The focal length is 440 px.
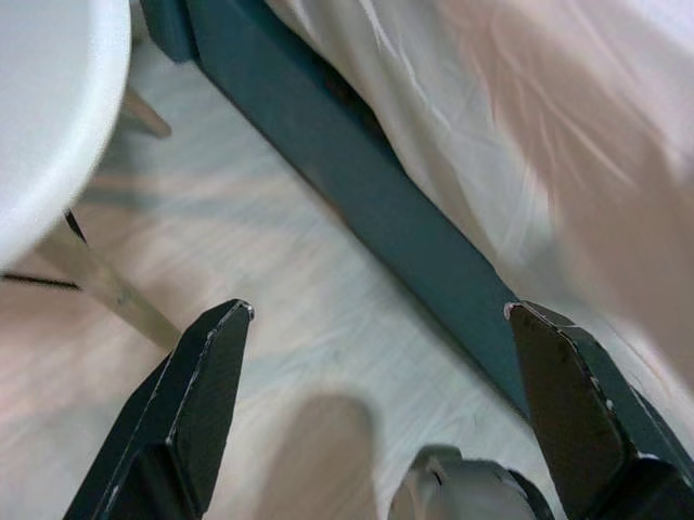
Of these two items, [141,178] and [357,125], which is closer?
[357,125]

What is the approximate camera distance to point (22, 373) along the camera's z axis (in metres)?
0.507

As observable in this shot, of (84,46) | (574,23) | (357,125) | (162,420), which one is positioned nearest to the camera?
(162,420)

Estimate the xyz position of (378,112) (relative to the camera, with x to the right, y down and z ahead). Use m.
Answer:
(0.028, -0.145, 0.436)

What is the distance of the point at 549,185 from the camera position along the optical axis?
0.333 metres

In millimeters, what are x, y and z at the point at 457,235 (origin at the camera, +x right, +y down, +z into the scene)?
(104, -23, 434)

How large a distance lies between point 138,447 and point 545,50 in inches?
12.98

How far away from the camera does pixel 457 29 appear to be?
1.080 ft

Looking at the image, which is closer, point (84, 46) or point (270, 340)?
point (84, 46)

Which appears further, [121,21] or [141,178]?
[141,178]

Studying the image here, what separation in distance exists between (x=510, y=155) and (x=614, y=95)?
8.2 cm

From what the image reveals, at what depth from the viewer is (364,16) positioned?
38.8 centimetres

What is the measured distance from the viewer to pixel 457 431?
0.552m

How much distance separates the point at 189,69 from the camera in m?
0.809

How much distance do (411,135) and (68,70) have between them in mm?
297

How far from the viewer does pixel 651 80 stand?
0.266m

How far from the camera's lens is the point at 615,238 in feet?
1.015

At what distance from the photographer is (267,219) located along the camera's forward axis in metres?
0.675

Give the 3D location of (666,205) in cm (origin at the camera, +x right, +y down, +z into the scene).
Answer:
(19.9, -3.4, 27.8)

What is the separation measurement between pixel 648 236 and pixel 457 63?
0.614 feet

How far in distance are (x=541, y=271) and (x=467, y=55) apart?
0.182m

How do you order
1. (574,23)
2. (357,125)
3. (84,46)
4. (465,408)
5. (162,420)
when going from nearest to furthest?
1. (162,420)
2. (84,46)
3. (574,23)
4. (357,125)
5. (465,408)

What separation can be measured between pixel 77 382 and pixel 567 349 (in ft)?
1.877
